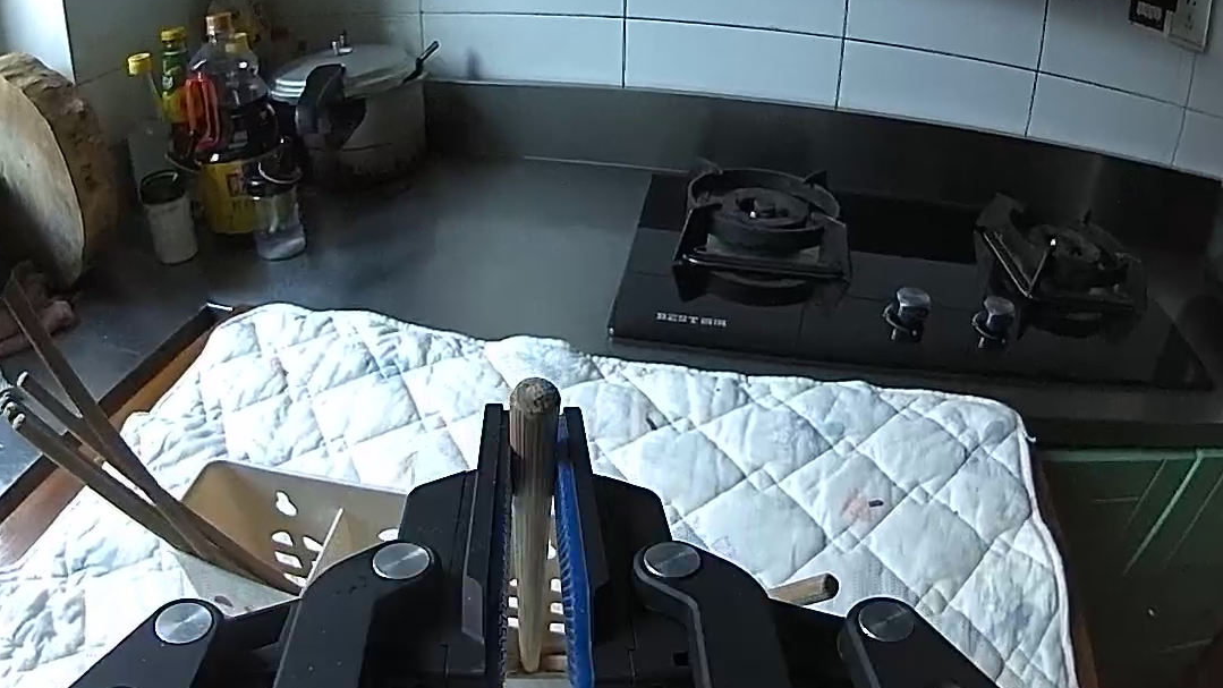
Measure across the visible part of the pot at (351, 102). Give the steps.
Physical size ≈ 20.8 cm
Opposite edges: (341, 185), (355, 43)
Size in the image = √((355 - 341)² + (185 - 43)²) = 143 px
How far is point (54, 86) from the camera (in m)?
0.641
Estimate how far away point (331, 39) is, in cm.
112.9
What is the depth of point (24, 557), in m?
0.381
